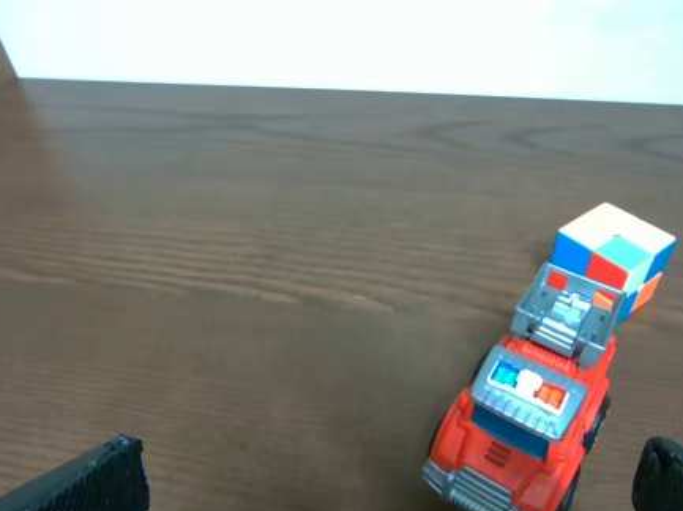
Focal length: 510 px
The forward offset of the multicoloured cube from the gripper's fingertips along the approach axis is 20.3 centimeters.
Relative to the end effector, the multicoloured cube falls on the right.
